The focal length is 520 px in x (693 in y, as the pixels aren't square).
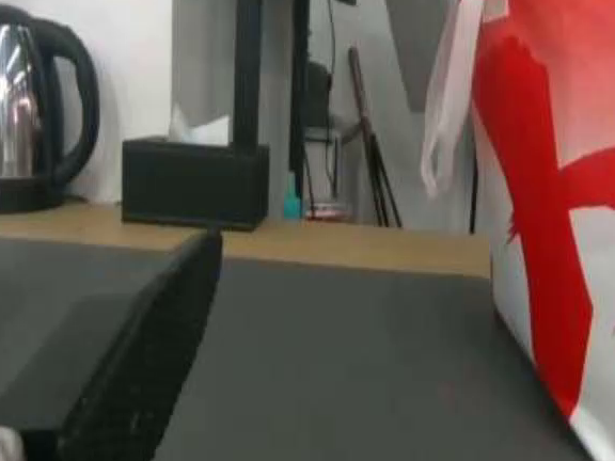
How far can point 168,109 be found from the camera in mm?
940

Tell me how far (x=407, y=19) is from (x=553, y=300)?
1722 millimetres

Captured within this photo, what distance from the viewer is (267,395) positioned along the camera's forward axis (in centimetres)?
39.7

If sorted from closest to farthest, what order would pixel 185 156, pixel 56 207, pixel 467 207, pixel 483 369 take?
1. pixel 483 369
2. pixel 185 156
3. pixel 56 207
4. pixel 467 207

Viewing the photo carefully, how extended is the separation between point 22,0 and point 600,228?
0.975 metres

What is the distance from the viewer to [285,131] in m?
1.354

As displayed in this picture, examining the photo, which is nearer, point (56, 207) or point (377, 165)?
point (56, 207)

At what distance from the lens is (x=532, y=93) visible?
1.050ft

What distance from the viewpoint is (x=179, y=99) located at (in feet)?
3.175

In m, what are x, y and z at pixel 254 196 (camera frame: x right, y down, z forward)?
(-0.076, -0.038, 0.829)

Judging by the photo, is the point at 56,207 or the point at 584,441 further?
the point at 56,207

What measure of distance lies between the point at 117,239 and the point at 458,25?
0.561 metres

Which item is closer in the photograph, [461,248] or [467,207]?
[461,248]

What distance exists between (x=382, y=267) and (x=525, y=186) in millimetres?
373

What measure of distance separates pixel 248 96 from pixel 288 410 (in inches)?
25.98

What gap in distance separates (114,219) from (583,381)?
2.407 ft

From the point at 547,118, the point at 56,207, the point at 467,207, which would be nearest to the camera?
the point at 547,118

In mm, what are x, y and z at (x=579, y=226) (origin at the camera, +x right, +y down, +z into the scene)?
(168, -1, 300)

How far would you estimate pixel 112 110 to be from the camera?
3.139 feet

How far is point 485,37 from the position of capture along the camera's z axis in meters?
0.351

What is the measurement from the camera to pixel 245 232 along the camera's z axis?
0.838 meters

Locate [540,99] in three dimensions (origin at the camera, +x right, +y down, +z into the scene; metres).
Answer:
(0.151, -0.062, 0.314)

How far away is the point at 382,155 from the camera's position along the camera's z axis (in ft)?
10.269
